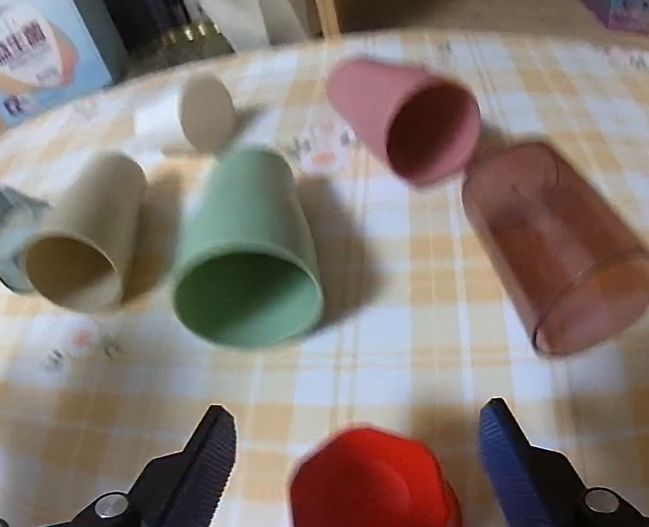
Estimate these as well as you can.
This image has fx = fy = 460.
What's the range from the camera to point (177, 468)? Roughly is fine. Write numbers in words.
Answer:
Eight centimetres
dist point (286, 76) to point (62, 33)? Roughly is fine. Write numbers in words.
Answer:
Forty centimetres
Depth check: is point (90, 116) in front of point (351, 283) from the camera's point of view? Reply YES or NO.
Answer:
NO
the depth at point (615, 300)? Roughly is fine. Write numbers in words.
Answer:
Nineteen centimetres
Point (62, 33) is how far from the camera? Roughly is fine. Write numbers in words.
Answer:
Fifty-four centimetres
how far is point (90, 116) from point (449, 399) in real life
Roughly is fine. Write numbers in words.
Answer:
Fifty-one centimetres
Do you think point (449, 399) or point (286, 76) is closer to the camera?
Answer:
Point (449, 399)
